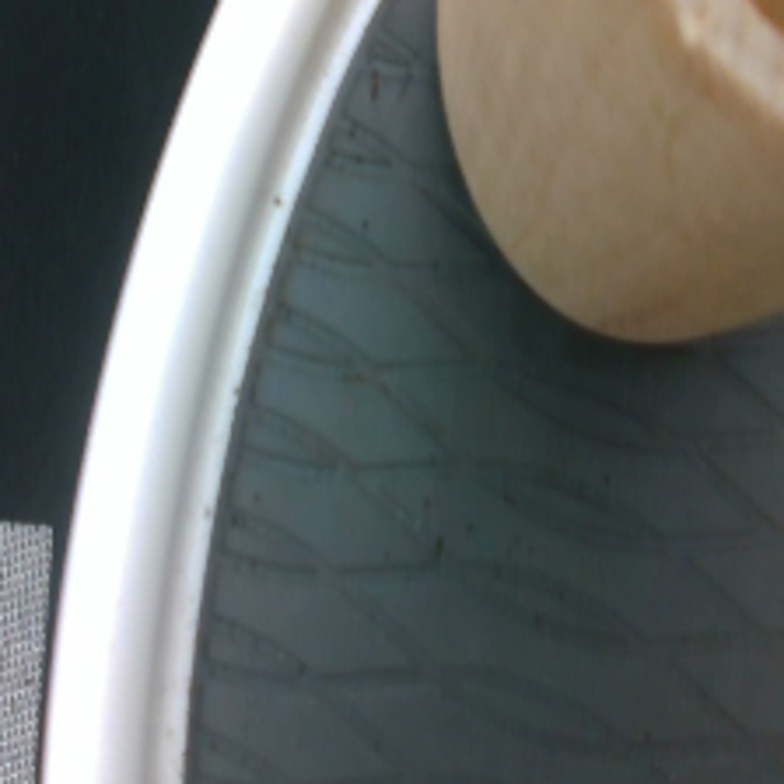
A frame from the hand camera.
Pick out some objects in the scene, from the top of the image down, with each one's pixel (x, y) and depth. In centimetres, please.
1. light wooden cup: [624, 155], 7.1 cm
2. gray woven fabric: [26, 551], 29.2 cm

